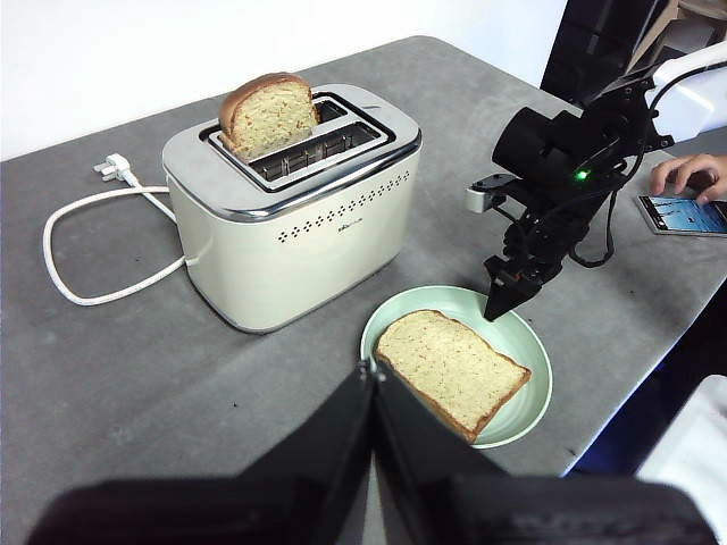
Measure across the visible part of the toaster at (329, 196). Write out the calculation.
Real size ≈ 25.4 cm
Edges: (182, 244), (416, 169)
Size in pixels = √((416 - 182)² + (244 - 169)²) = 246 px
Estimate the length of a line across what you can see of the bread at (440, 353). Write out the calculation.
Real size ≈ 13.8 cm
Edges: (400, 318), (499, 406)
Size in pixels = √((499 - 400)² + (406 - 318)²) = 132 px
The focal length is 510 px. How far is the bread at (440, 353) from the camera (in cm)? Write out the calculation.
Depth = focal length · real size / size in pixels = 510 · 13.8 / 132 = 53.3 cm
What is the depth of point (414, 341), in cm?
54.7
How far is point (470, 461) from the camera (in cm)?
8.2
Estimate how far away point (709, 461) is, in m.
0.502
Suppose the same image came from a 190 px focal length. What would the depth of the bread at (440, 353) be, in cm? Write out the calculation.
Depth = focal length · real size / size in pixels = 190 · 13.8 / 132 = 19.9 cm
